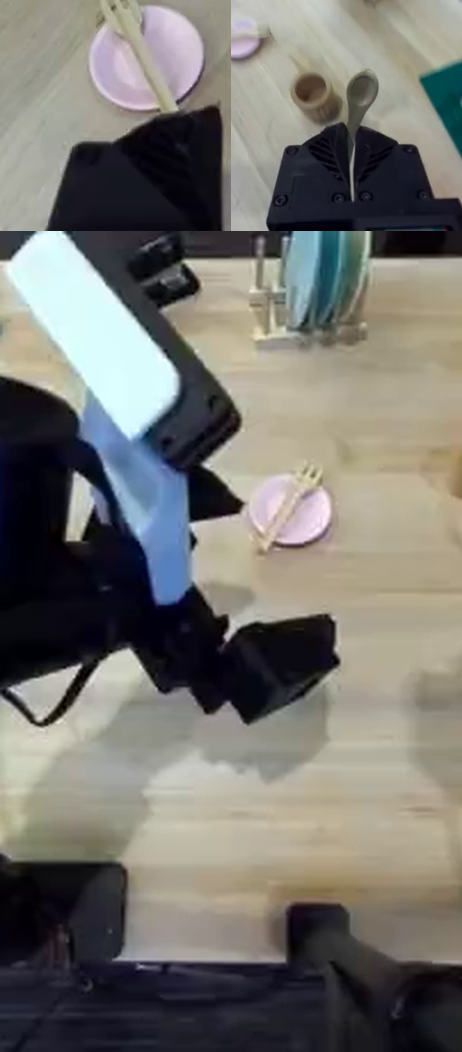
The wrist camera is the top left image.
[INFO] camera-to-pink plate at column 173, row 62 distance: 38 cm
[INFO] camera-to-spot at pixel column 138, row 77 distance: 38 cm
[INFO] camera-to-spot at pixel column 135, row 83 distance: 38 cm
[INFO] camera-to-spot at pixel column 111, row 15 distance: 39 cm
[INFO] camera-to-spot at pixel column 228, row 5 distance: 39 cm
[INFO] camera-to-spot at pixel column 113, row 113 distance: 38 cm
